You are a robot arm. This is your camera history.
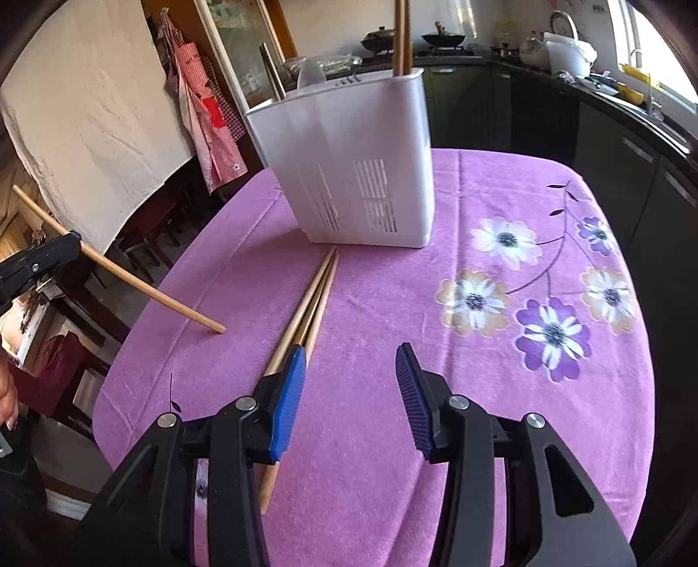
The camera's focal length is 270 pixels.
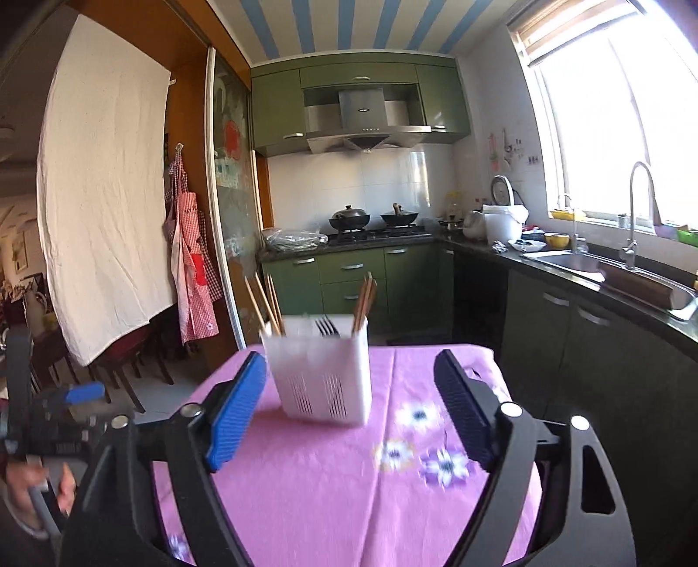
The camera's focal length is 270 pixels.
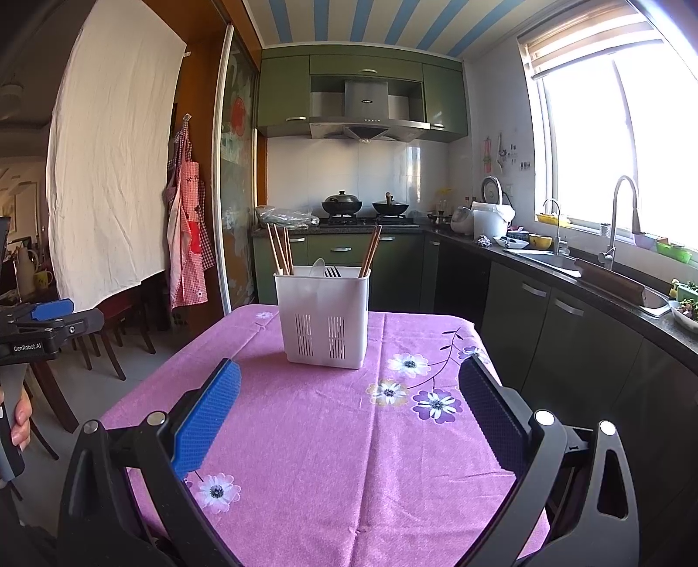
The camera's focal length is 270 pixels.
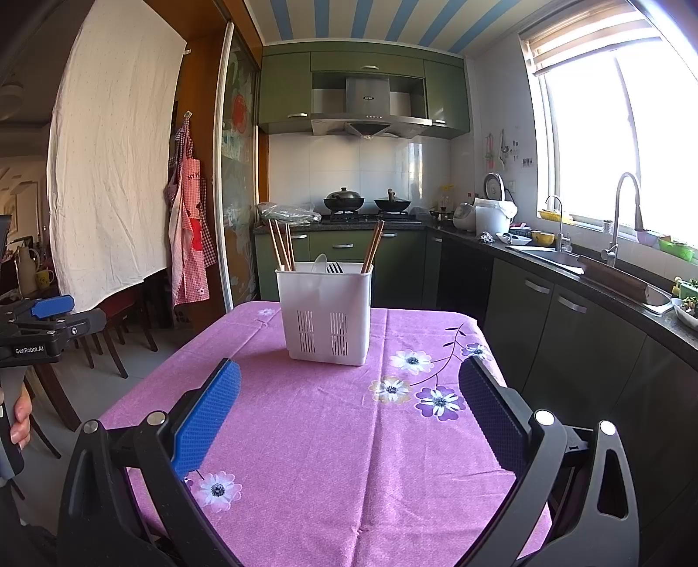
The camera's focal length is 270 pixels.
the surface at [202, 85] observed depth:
103.0 cm
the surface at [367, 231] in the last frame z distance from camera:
189.8 cm
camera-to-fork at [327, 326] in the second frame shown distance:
38.5 cm
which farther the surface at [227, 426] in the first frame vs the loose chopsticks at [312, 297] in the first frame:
The loose chopsticks at [312, 297] in the first frame
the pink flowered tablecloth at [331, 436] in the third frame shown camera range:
29.2 cm
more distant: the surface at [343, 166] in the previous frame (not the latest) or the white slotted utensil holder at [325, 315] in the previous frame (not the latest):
The surface at [343, 166] in the previous frame (not the latest)
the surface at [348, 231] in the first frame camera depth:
25.9 cm
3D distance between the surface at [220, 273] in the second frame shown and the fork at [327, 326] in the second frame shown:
109.0 cm
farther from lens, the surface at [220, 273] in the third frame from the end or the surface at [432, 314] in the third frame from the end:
The surface at [432, 314] in the third frame from the end
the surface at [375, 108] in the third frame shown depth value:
182.3 cm
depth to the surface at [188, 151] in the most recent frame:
113.5 cm
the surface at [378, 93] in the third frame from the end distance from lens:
174.1 cm
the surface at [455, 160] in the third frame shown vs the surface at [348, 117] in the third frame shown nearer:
The surface at [348, 117] in the third frame shown
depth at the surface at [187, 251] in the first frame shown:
37.5 cm
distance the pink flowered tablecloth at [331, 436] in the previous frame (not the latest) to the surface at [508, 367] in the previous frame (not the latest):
97.3 cm
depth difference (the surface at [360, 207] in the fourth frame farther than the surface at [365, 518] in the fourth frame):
188.5 cm
